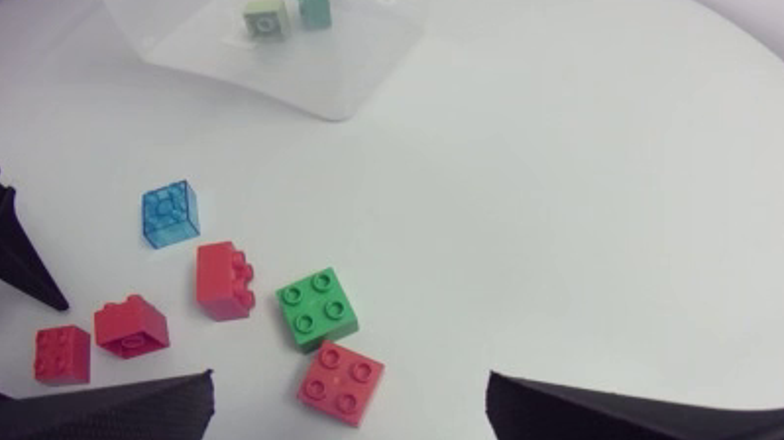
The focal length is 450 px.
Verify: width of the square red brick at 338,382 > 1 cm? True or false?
true
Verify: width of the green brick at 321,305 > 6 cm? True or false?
false
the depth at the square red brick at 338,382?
20.2 cm
